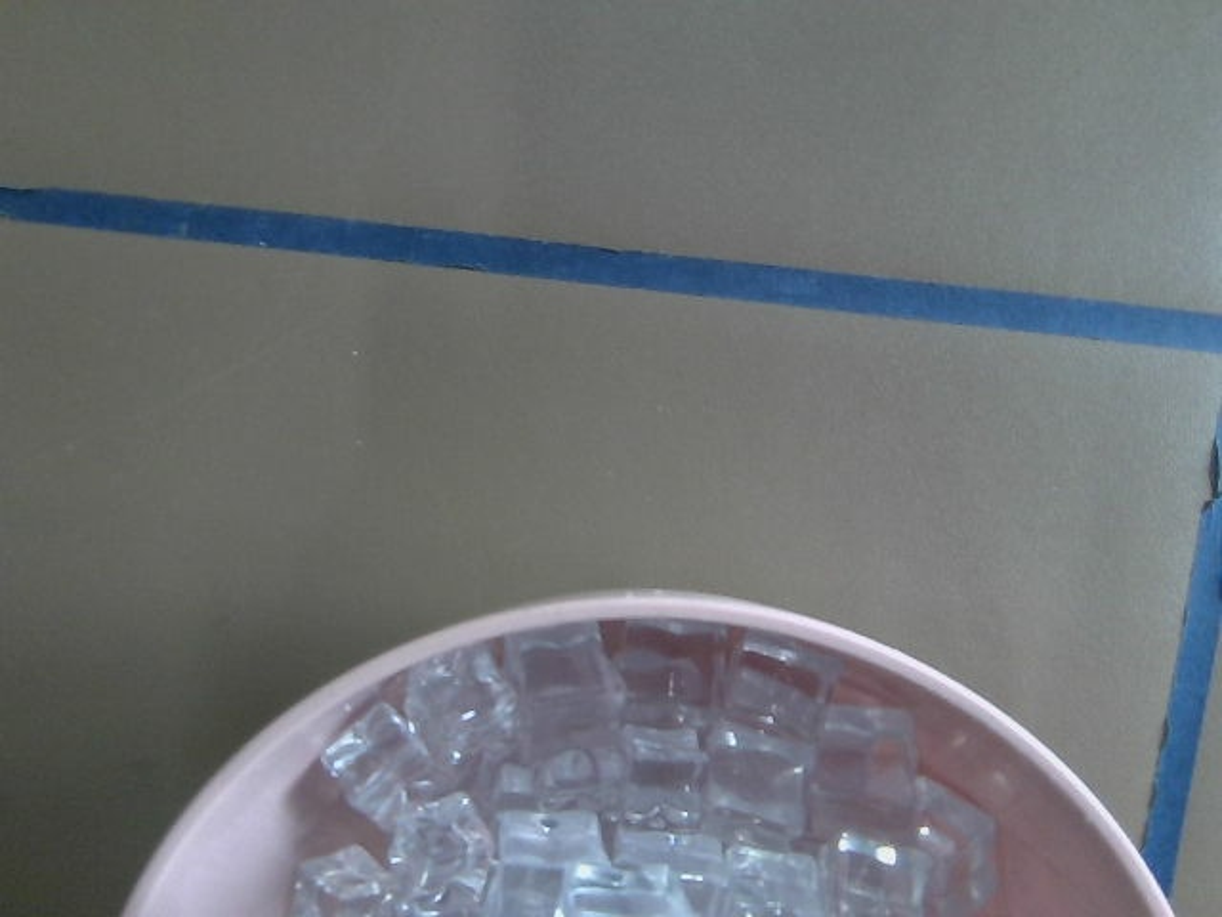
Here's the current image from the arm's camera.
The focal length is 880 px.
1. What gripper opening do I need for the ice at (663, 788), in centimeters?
around 1.7 centimeters
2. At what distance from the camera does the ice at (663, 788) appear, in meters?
around 0.197 meters
